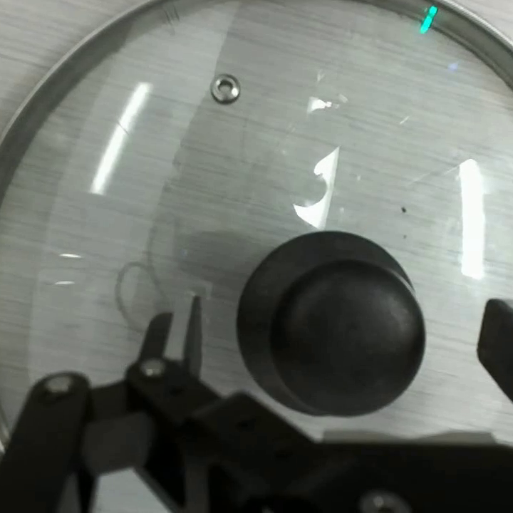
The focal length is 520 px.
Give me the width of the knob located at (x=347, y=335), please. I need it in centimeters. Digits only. 6
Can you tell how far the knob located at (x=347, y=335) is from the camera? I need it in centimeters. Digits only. 16
